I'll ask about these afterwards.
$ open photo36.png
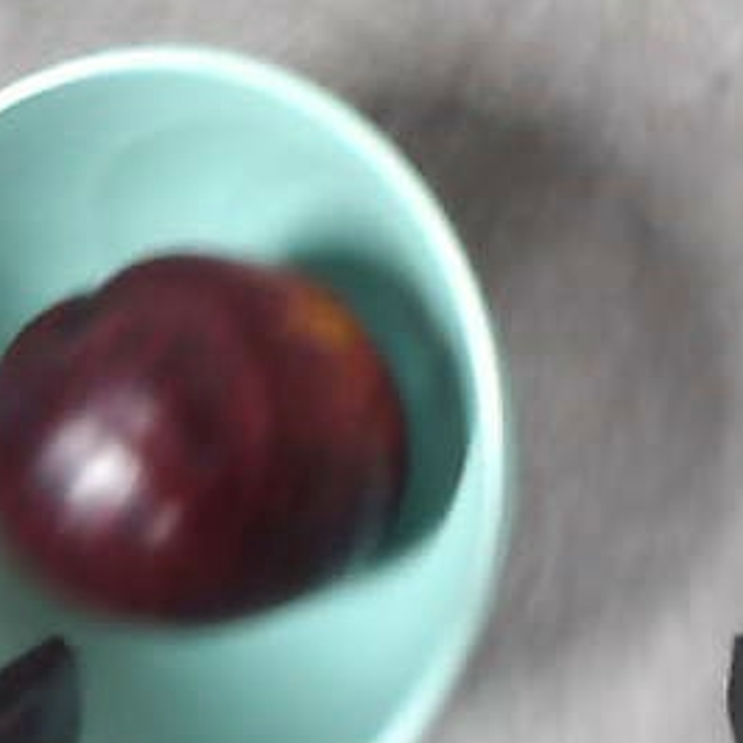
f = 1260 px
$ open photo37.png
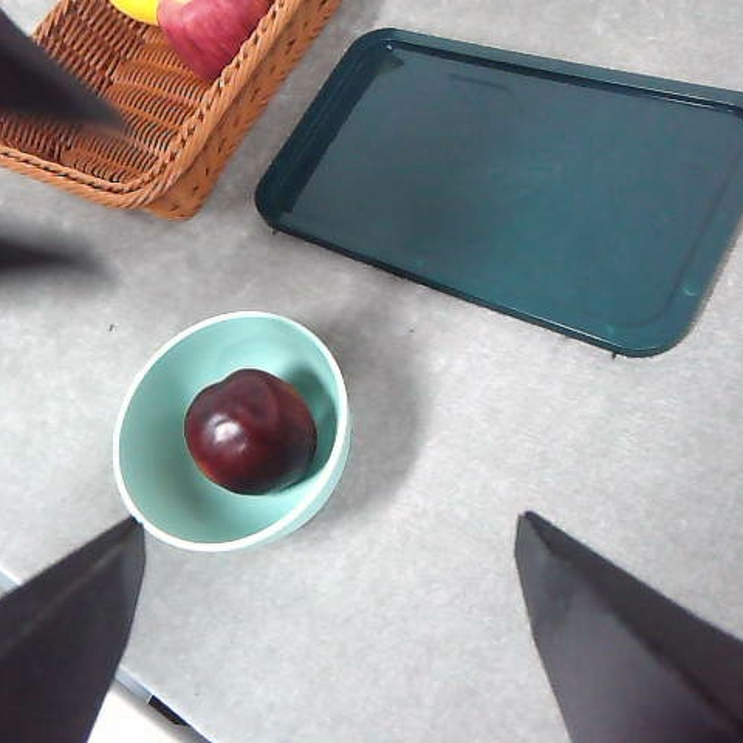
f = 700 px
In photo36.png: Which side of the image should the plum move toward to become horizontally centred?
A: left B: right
B
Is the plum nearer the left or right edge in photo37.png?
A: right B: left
B
